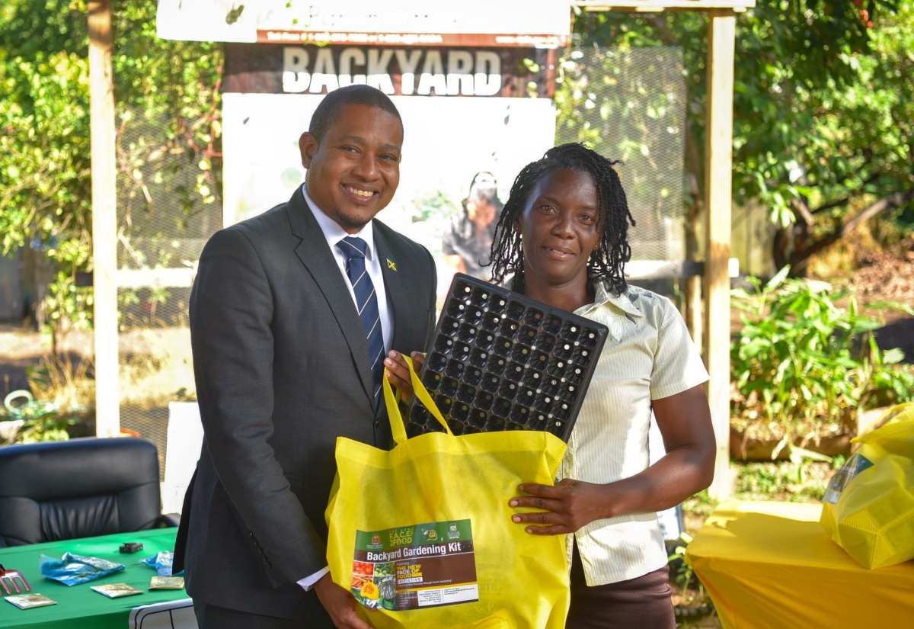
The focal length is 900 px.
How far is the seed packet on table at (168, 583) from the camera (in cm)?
307.4
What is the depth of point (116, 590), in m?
3.004
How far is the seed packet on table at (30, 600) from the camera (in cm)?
287.7
